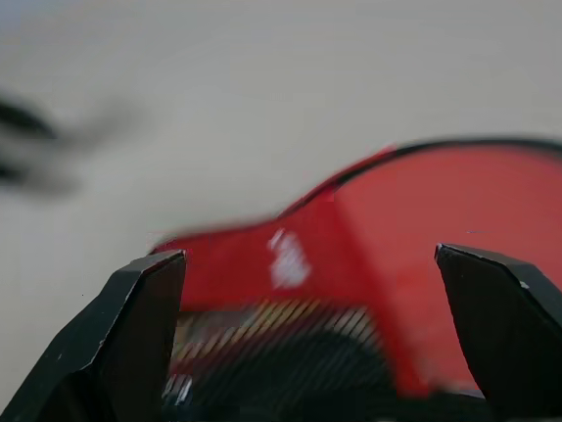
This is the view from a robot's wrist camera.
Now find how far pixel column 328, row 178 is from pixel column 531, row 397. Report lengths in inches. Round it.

8 in

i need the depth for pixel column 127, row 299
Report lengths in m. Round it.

0.07 m

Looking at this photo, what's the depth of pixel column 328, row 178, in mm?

258 mm

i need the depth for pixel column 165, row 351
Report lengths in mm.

82 mm

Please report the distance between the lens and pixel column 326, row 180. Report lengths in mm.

257 mm

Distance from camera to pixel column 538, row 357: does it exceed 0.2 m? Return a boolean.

false

